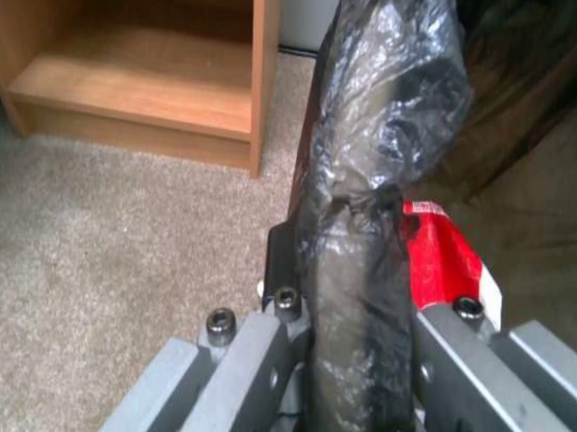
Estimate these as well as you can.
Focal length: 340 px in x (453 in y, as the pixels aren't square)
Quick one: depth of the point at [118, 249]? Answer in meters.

0.474 m

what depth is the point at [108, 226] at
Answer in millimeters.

489 mm

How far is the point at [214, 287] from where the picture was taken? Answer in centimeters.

46.1 cm

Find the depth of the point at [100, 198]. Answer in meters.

0.511 m

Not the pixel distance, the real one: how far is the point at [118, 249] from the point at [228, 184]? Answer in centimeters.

17.2 cm

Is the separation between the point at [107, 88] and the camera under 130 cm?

Yes

